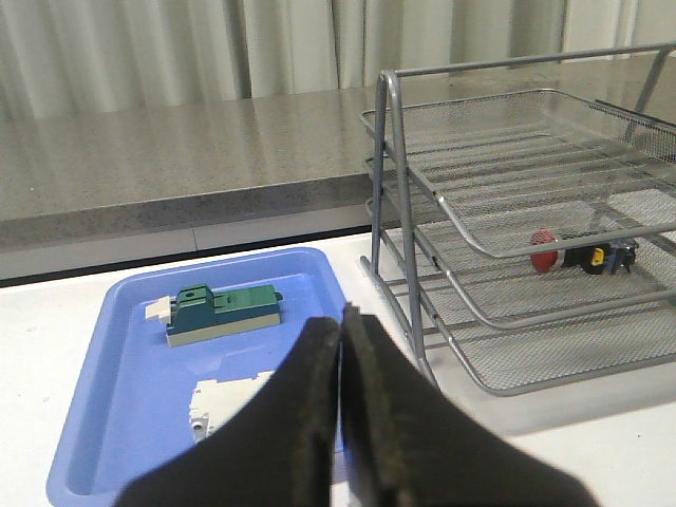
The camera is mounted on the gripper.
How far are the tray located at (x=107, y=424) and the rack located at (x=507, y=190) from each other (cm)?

41.2 cm.

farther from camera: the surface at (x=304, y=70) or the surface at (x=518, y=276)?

The surface at (x=304, y=70).

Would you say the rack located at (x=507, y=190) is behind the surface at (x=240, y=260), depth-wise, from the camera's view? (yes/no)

No.

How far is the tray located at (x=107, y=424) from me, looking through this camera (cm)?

45.7 cm.

